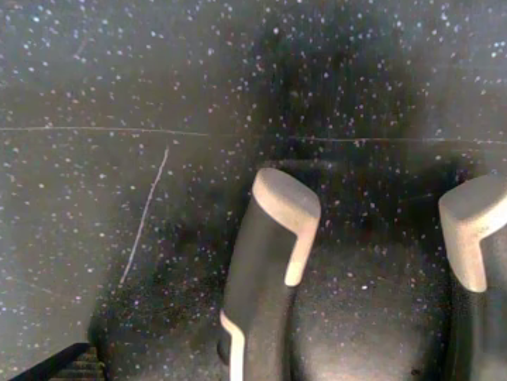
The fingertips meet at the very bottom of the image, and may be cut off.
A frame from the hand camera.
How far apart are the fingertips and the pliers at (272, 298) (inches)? approximately 1.1in
